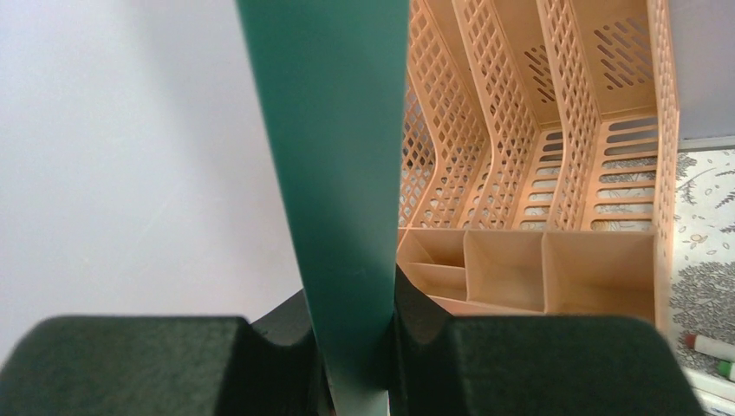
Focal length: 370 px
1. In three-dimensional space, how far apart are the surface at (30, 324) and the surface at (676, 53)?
29.2 inches.
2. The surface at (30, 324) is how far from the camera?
14.6 inches.
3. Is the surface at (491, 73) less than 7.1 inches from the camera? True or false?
False.
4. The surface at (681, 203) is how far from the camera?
14.8 inches.
